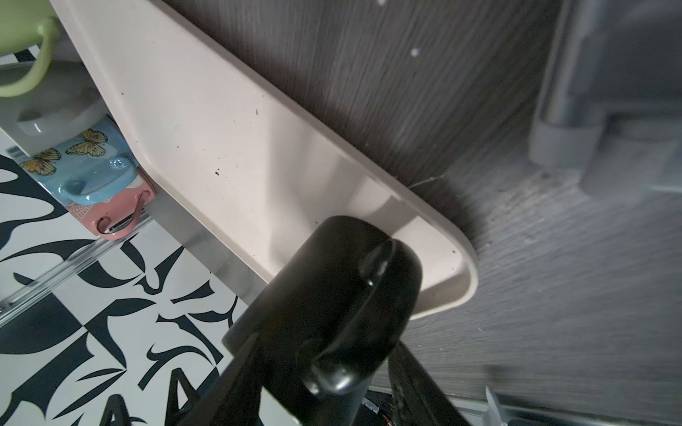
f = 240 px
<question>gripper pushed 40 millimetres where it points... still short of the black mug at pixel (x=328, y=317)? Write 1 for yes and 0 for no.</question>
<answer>0</answer>
